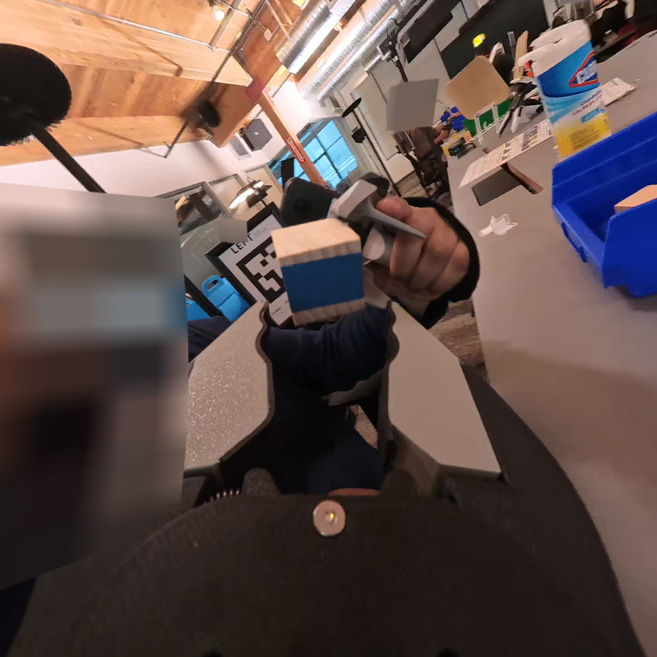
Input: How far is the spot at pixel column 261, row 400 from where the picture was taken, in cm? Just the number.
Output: 7.8
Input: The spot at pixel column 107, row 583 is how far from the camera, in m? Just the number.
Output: 0.042
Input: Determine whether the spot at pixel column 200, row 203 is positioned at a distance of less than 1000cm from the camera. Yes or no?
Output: yes
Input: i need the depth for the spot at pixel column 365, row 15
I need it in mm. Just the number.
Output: 4398
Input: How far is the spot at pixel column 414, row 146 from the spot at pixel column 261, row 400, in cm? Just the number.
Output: 412.4
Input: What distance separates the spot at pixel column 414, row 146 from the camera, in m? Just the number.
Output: 3.371
